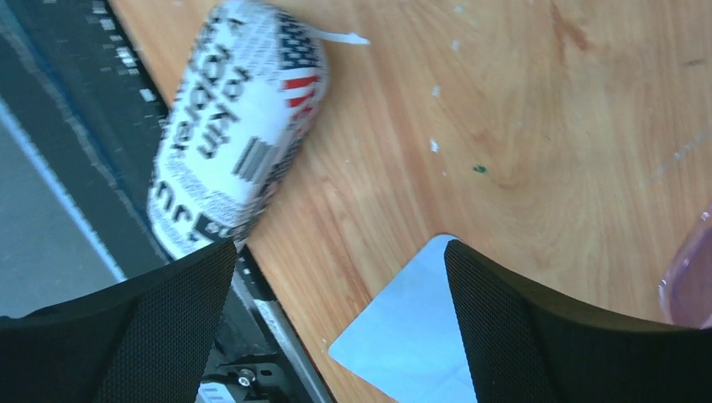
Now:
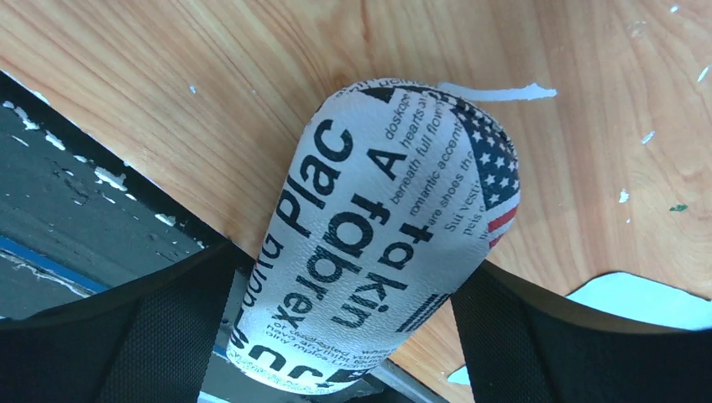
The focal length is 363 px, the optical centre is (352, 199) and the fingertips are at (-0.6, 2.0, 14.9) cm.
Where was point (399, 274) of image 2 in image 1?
[234, 107]
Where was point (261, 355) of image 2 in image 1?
[161, 193]
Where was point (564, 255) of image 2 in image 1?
[404, 204]
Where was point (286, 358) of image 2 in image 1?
[173, 195]
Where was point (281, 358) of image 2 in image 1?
[170, 195]
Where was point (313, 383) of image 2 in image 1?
[185, 232]
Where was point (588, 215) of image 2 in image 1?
[412, 159]
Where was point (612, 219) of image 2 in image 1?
[431, 169]
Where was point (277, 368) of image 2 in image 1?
[167, 209]
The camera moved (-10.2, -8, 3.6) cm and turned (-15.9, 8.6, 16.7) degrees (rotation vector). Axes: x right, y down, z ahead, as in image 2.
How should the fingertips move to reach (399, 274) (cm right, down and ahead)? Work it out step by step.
Match in image 1: (234, 107)
Lens distortion: small
Without the rotation = (234, 107) rotated by (15.9, -8.6, -16.7) degrees = (111, 34)
Shift in x = 111 - 399 = -288 px
Pixels from centre = 111 - 352 = -241 px
Depth = (focal length * move right - pixels from centre * move ahead) / shift = (363 * (-10.2) - (-241) * 3.6) / (-288) = (-3702.6 - (-867.6)) / (-288) = -2835 / (-288) = 9.8 cm
Right of the camera = (x - centre x) * depth / focal length = (399 - 352) * 9.8 / 363 = 1.3 cm
Down from the camera = (y - centre y) * depth / focal length = (274 - 199) * 9.8 / 363 = 2.0 cm
From the fingertips = (right, down, depth) - fingertips = (1.3, 2.0, 9.8) - (-0.6, 2.0, 14.9) = (1.9, 0.0, -5.1) cm
Is that point where the fingertips would close? no
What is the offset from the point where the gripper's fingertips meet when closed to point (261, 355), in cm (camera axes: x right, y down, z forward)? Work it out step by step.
Match in image 1: (161, 193)
Lens distortion: small
Without the rotation = (161, 193) rotated by (15.9, -8.6, -16.7) degrees = (72, 157)
Shift in y = 157 - 355 = -198 px
Pixels from centre = 157 - 199 = -42 px
Depth = (focal length * move down - pixels from centre * move ahead) / shift = (363 * (-8) - (-42) * 3.6) / (-198) = (-2904 - (-151.2)) / (-198) = -2752.8 / (-198) = 13.9 cm
Right of the camera = (x - centre x) * depth / focal length = (261 - 352) * 13.9 / 363 = -3.5 cm
Down from the camera = (y - centre y) * depth / focal length = (355 - 199) * 13.9 / 363 = 6.0 cm
From the fingertips = (right, down, depth) - fingertips = (-3.5, 6.0, 13.9) - (-0.6, 2.0, 14.9) = (-2.9, 4.0, -1.0) cm
Is that point where the fingertips would close? no
